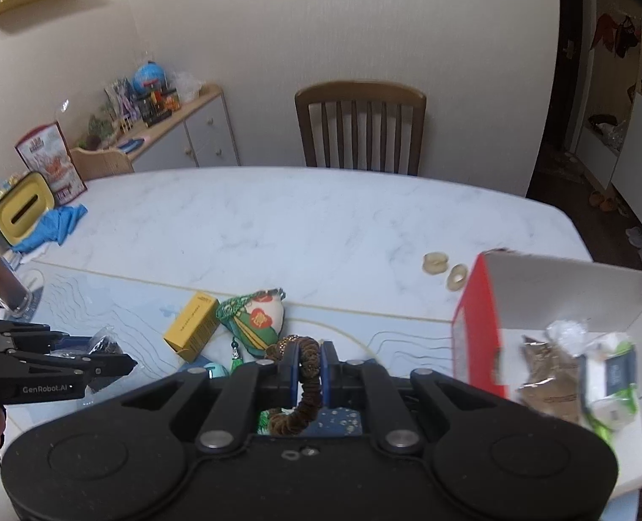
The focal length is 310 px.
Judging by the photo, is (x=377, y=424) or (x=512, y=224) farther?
(x=512, y=224)

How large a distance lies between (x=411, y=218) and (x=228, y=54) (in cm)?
104.6

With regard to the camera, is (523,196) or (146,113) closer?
(146,113)

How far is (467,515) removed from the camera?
0.033m

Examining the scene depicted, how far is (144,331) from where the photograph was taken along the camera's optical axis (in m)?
0.349

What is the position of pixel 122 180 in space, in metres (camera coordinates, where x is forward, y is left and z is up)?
(0.671, 0.503, 0.210)

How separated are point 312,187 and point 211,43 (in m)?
0.941

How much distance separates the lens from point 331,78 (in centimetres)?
103.1

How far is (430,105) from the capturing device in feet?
3.378

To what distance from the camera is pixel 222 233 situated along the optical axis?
47.0 centimetres

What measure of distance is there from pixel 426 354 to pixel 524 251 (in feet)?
0.784

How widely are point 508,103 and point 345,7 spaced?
0.689m

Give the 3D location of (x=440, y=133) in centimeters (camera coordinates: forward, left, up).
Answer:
(110.0, -46.7, 50.1)

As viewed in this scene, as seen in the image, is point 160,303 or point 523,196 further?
point 523,196

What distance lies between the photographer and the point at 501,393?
0.165m

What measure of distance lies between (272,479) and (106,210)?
72.8 centimetres

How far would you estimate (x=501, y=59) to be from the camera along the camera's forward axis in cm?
82.1

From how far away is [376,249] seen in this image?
1.369 feet

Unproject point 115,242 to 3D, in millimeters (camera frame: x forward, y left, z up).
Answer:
(491, 378, 38)

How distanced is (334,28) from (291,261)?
0.953 meters

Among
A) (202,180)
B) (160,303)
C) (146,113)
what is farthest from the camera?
(146,113)

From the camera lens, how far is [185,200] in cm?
55.3

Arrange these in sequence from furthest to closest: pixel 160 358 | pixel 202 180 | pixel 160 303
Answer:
pixel 202 180 → pixel 160 303 → pixel 160 358
